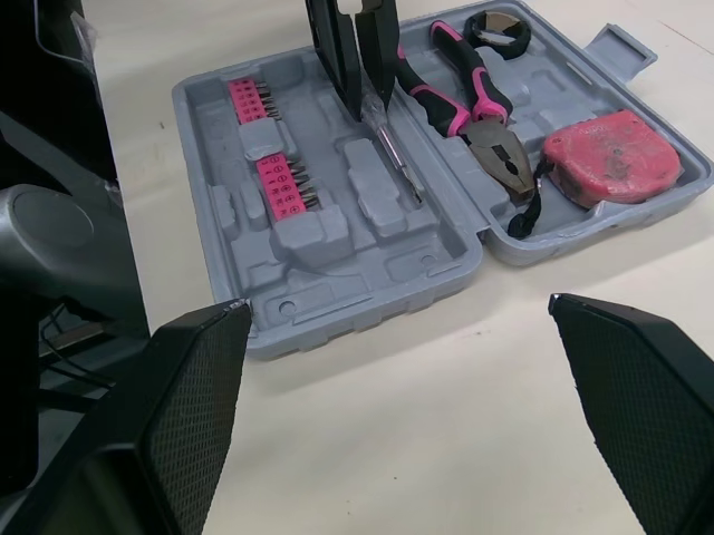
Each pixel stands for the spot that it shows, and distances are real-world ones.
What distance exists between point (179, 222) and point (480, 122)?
0.586ft

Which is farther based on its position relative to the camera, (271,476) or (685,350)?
(271,476)

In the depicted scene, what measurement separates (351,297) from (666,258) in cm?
15.0

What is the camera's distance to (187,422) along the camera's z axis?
0.214 ft

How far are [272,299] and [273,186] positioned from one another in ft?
0.21

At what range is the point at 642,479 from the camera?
0.231 ft

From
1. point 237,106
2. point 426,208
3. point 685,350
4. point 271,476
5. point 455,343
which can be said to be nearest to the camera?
point 685,350

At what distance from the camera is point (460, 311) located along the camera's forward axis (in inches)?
7.82

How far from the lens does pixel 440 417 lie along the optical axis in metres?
0.17

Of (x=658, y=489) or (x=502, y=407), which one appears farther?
(x=502, y=407)

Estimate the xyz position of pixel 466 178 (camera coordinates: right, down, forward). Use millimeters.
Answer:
(54, -46, 226)

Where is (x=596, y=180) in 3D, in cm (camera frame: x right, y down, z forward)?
(11.4, -4.3, 21.2)

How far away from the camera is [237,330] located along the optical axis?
9.2 centimetres

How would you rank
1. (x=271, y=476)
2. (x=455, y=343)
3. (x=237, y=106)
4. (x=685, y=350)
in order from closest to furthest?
(x=685, y=350), (x=271, y=476), (x=455, y=343), (x=237, y=106)

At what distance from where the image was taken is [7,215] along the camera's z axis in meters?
0.31

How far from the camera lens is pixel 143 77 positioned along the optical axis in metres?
0.33

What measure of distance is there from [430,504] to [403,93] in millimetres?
221

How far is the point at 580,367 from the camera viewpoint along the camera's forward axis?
9.0 centimetres

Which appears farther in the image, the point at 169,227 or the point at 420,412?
the point at 169,227

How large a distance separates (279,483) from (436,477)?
59mm

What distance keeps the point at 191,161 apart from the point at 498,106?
0.582 feet

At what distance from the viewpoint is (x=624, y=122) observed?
9.28 inches

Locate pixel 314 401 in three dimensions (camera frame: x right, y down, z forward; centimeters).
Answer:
(-2.0, 5.5, 18.0)
